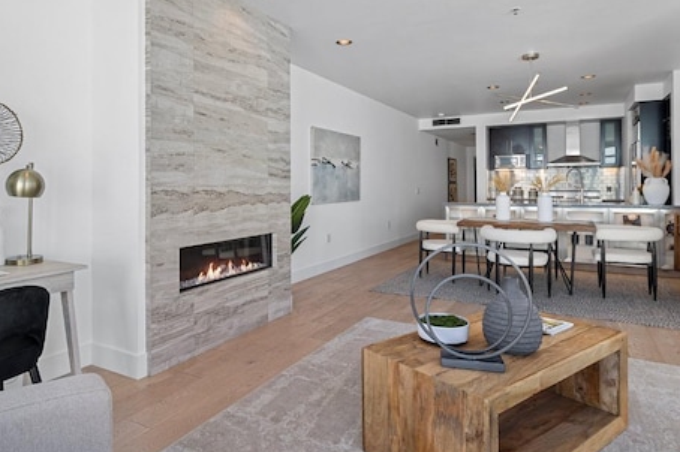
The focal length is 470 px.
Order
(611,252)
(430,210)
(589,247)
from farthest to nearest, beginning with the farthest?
(430,210) > (589,247) > (611,252)

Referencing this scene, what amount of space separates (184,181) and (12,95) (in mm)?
1084

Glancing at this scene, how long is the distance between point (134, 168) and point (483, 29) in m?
3.39

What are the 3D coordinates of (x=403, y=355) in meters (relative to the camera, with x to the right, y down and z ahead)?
(0.24, 0.50, 1.84)

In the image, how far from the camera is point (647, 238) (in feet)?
15.3

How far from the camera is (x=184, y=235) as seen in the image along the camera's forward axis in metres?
3.01

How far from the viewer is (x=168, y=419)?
2252 millimetres

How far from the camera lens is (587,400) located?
2349mm

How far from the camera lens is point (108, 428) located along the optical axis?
114cm

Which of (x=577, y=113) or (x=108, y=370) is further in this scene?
(x=577, y=113)

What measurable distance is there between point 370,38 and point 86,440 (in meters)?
4.28

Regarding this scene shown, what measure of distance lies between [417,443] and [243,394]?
3.79 feet

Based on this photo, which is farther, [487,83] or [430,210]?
[430,210]

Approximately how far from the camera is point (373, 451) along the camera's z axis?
196 centimetres

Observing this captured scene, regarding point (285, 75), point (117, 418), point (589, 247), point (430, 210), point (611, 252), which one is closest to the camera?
point (117, 418)

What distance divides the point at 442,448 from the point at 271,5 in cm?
334

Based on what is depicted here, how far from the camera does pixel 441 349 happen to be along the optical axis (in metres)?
1.88

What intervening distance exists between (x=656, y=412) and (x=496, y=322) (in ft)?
4.08

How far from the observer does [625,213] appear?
6296 millimetres

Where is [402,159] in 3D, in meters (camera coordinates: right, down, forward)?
(1.15, -1.28, 9.01)

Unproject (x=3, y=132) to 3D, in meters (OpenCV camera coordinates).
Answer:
(-1.88, -0.52, 2.43)

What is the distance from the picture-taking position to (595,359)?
200cm

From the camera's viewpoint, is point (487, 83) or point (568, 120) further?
point (568, 120)
